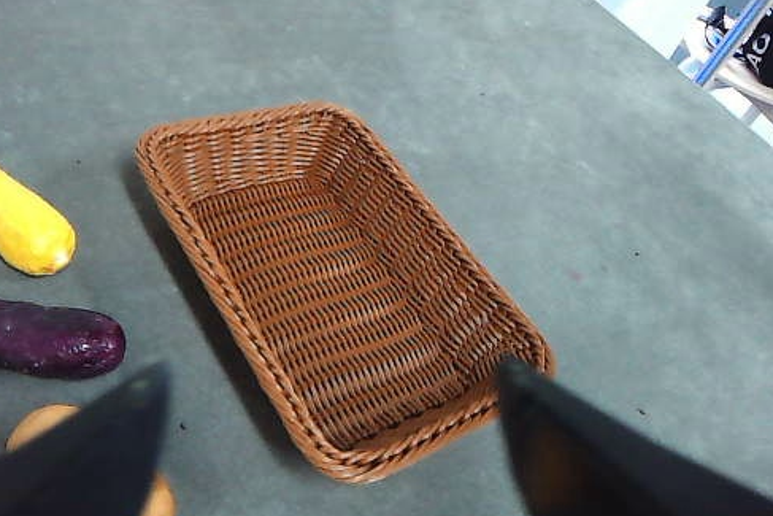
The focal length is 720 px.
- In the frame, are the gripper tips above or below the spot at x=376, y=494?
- Above.
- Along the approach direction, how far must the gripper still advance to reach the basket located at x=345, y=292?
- 0.378 meters forward.
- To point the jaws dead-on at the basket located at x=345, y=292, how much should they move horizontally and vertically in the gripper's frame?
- 0.008 meters right and 0.158 meters down.
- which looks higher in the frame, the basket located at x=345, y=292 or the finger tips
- The basket located at x=345, y=292.
